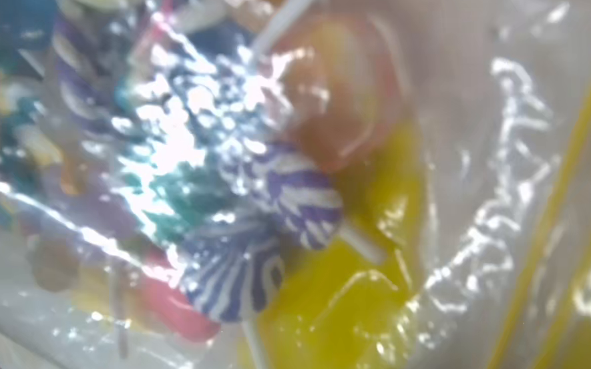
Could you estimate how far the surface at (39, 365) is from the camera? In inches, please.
7.3 inches.
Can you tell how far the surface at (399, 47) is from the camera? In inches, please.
2.5 inches.
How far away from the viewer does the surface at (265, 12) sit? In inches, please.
2.8 inches.
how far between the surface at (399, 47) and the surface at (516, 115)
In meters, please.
0.018 meters.
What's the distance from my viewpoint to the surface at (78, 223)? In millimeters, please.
112 millimeters.
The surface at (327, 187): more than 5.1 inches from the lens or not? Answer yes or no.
No.
